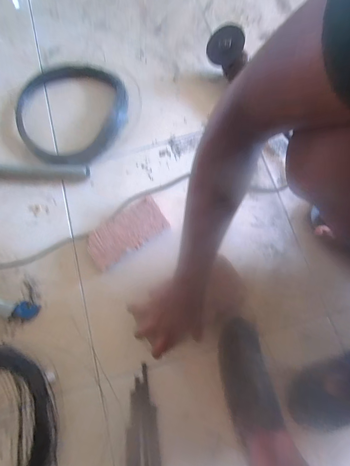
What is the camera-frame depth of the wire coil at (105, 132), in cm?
58.8
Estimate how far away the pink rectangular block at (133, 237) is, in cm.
51.9
